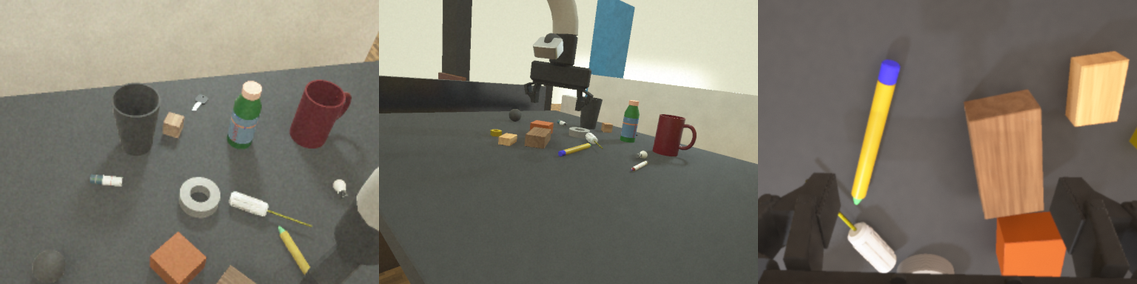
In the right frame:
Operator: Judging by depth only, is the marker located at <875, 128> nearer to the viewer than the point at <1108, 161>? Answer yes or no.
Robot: yes
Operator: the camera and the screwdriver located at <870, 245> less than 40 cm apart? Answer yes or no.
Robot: yes
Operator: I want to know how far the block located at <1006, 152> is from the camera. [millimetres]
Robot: 231
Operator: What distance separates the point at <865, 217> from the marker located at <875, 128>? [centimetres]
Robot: 11.3
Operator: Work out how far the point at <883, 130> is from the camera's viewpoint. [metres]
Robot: 0.247
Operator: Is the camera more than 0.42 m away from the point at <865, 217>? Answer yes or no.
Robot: no
